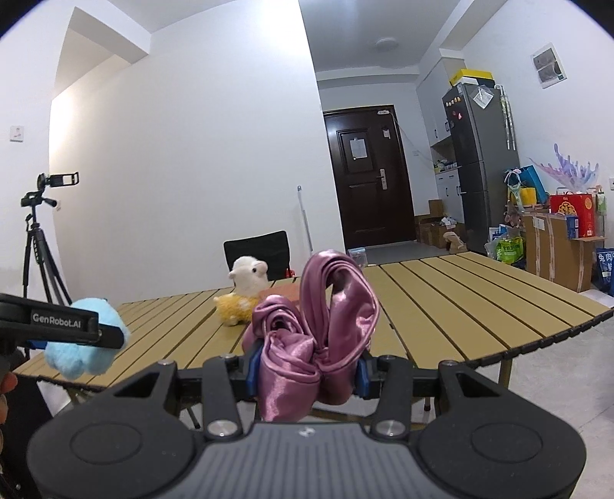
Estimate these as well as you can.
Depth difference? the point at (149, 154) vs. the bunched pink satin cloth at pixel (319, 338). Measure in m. Compared with the bunched pink satin cloth at pixel (319, 338), the point at (149, 154) is farther from the lens by 1.74 m.
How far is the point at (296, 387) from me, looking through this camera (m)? The distance from the camera to the point at (296, 387) is 0.10 m.
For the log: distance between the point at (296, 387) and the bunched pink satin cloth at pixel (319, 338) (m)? Between the point at (296, 387) and the bunched pink satin cloth at pixel (319, 338), the distance is 0.02 m.
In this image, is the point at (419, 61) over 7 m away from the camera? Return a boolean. False
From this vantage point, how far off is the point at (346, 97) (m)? The camera is separated from the point at (346, 97) by 3.70 m.
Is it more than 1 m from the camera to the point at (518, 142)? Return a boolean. True
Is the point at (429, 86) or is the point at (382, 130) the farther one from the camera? Checking the point at (429, 86) against the point at (382, 130), the farther from the camera turns out to be the point at (382, 130).
